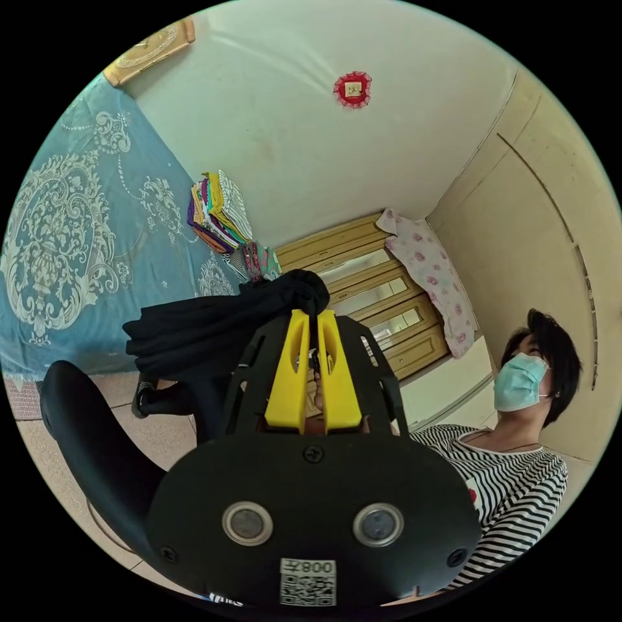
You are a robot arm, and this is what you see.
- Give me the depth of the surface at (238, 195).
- 3.4 ft
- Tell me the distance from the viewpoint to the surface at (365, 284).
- 7.3 ft
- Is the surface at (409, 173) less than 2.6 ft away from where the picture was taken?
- no
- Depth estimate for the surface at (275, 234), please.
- 6.9 ft
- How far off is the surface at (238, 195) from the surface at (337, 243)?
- 5.0 ft
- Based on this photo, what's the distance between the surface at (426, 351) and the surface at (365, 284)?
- 3.9 ft
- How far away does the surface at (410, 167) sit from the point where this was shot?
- 5.1 ft
